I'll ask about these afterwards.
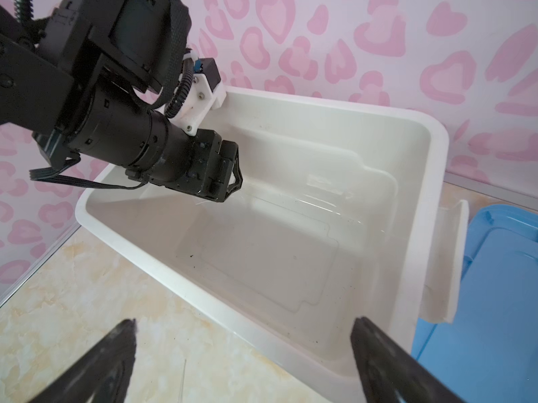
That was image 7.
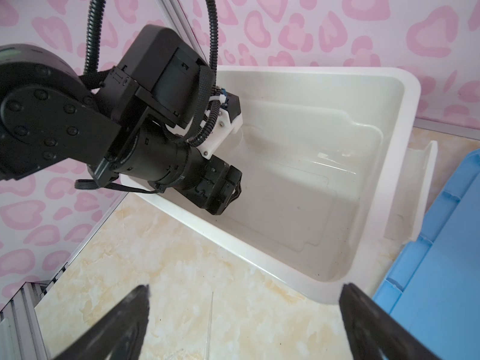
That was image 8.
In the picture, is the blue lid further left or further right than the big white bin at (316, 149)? Right.
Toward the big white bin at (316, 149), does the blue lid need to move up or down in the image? Up.
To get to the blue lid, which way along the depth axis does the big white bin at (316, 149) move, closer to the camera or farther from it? Closer.
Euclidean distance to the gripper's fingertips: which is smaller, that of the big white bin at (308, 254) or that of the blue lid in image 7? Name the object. The big white bin.
